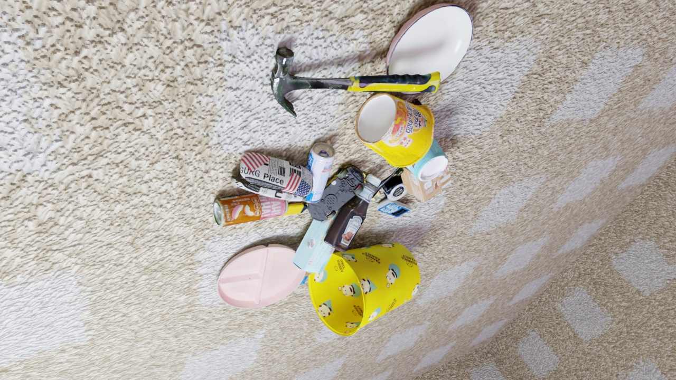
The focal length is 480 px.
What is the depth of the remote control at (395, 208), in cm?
132.7
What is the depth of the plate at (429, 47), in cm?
92.4
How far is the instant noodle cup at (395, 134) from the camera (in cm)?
98.3
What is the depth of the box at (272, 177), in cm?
96.0
